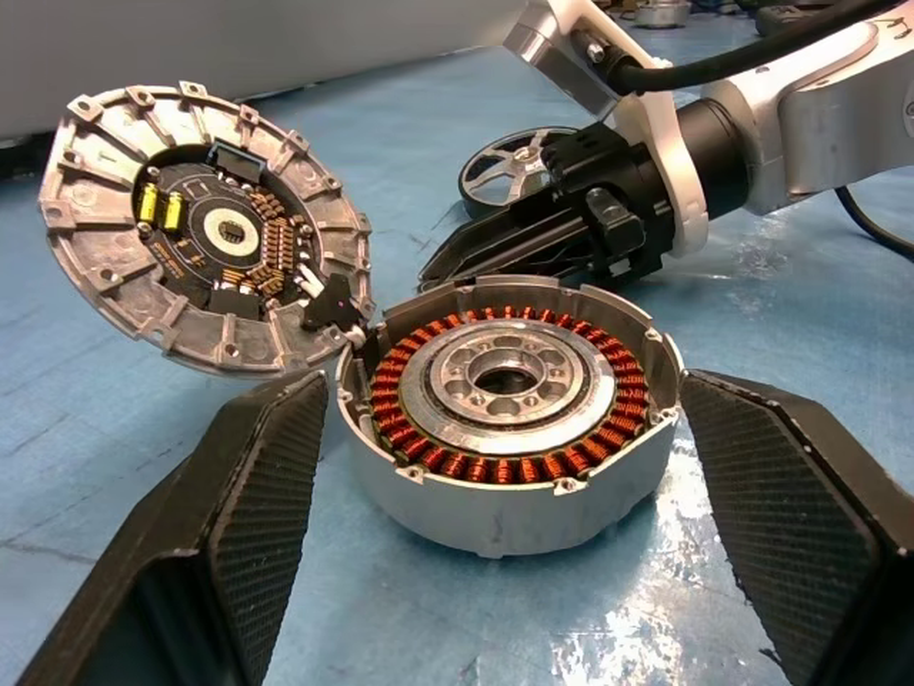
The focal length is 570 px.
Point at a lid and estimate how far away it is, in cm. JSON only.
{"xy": [202, 229], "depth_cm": 14.6}
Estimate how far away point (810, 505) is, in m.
0.068
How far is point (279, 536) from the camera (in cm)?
7.8
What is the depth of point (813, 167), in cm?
21.7
